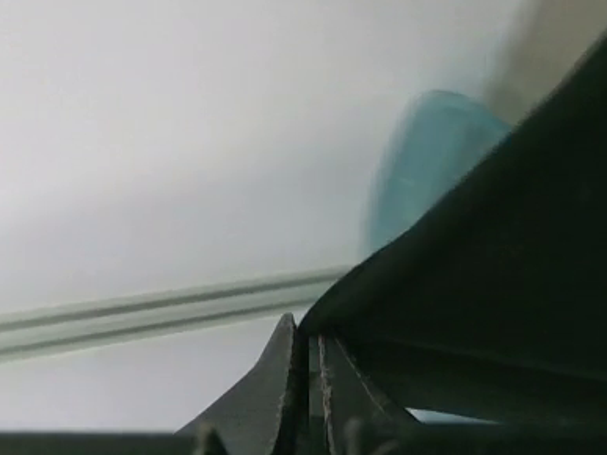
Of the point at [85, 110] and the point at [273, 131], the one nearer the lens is the point at [85, 110].
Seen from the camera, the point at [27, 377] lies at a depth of 50.1cm.
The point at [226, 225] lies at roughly 54.4cm from the camera.
